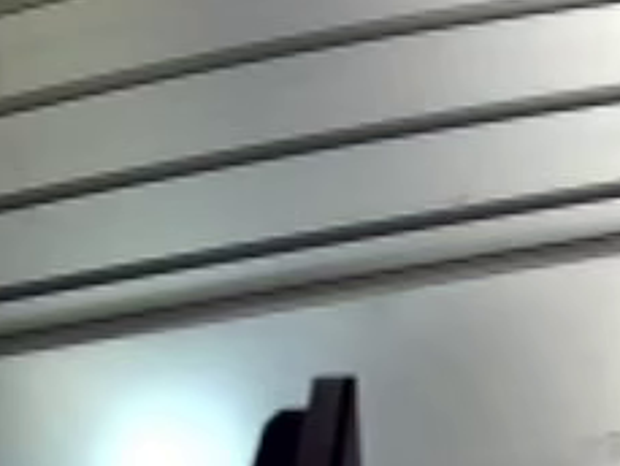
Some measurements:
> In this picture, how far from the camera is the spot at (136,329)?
54.1 centimeters
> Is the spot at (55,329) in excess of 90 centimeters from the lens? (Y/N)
N
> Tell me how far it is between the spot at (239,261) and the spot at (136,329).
6.6 centimeters
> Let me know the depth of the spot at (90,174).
52.2 centimeters
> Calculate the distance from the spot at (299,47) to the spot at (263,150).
5.5 centimeters
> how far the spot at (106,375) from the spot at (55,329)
3.8 centimeters
